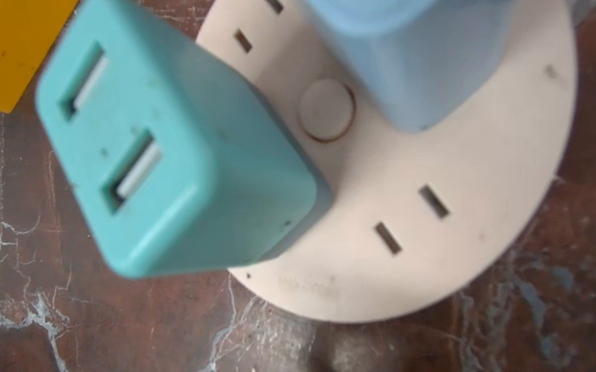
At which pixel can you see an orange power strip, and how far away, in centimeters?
(11, 8), 17.0 centimeters

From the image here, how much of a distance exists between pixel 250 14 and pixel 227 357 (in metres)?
0.115

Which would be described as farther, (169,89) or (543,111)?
(543,111)

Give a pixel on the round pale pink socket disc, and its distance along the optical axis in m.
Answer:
(470, 174), 0.074 m

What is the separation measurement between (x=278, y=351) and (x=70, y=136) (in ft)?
0.313

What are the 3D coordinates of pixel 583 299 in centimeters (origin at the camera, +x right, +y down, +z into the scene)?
(7.4, 2.8, 8.2)

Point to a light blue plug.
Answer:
(397, 19)

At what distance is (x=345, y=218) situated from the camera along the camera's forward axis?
0.283 feet

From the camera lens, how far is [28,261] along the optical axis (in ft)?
0.627

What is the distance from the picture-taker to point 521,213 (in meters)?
0.069

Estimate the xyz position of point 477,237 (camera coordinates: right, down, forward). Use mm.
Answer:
(40, 11, 72)

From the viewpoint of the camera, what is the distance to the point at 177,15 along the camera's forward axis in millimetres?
153

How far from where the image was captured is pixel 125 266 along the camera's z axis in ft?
0.155

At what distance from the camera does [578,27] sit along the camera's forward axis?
90 mm

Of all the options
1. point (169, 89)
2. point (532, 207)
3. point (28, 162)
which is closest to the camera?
point (169, 89)

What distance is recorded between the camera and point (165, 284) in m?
0.143

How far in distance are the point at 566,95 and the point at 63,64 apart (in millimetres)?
95

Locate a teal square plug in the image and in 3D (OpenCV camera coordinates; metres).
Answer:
[175,144], at (-0.017, -0.005, 0.045)

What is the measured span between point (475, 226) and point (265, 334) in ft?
0.275

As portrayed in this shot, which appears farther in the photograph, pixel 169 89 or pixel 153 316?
pixel 153 316

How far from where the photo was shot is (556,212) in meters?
0.087
